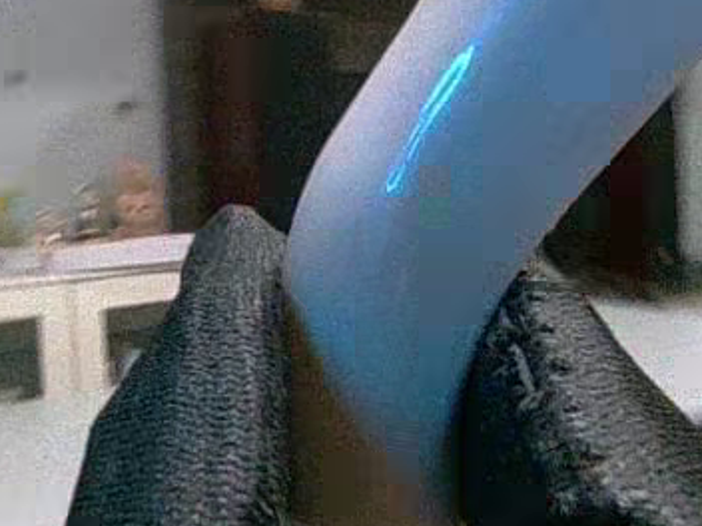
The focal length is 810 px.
1. Depth order question: does the point at (415, 84) come after the point at (232, 224) going away from the camera?
A) No
B) Yes
A
2. Distance of the pale blue handle @ (529, 56) from the lens?
A) 0.033 m
B) 0.016 m
C) 0.068 m
D) 0.143 m
C
3. The point at (246, 248) — depth?
A) 0.020 m
B) 0.085 m
C) 0.041 m
B
